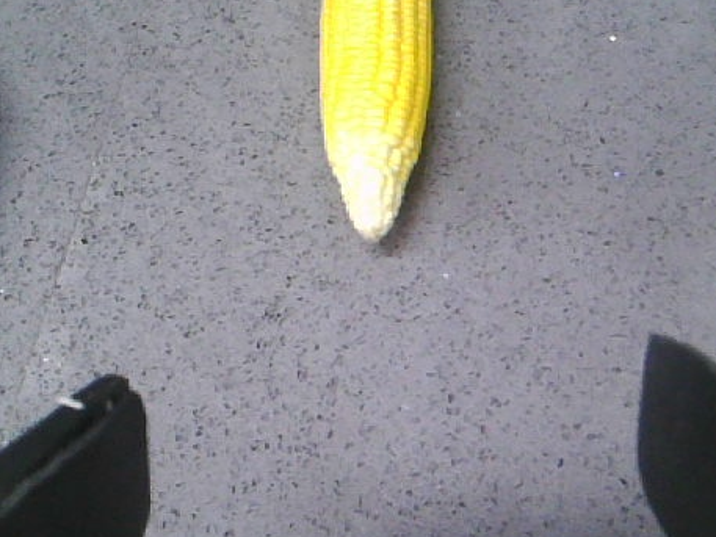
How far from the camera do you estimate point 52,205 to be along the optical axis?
0.318m

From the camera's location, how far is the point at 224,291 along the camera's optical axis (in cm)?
29.5

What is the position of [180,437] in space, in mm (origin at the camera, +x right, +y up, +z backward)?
(-59, -56, -267)

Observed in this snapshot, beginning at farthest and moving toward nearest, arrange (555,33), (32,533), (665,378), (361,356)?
(555,33) > (361,356) > (665,378) > (32,533)

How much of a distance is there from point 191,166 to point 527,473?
0.181 meters

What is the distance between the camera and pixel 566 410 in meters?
0.267

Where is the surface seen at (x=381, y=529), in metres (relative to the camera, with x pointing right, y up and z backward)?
(0.008, -0.082, -0.250)

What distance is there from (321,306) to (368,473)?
64 mm

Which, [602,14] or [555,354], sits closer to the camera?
[555,354]

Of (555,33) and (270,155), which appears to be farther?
(555,33)

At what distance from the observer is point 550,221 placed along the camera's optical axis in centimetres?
30.6

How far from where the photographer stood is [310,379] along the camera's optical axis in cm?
27.6

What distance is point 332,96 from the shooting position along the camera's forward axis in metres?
0.297

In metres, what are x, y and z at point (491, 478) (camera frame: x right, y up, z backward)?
(0.043, -0.068, -0.256)

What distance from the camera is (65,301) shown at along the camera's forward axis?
29.6 centimetres

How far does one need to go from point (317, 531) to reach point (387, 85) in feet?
0.523

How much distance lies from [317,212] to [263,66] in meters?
0.088

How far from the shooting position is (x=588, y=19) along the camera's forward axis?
1.199 ft

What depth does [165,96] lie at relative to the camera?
1.141ft

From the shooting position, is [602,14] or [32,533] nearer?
[32,533]

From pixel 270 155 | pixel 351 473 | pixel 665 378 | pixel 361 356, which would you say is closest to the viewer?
pixel 665 378

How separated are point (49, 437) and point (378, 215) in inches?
7.59

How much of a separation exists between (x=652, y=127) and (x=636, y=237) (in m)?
0.059
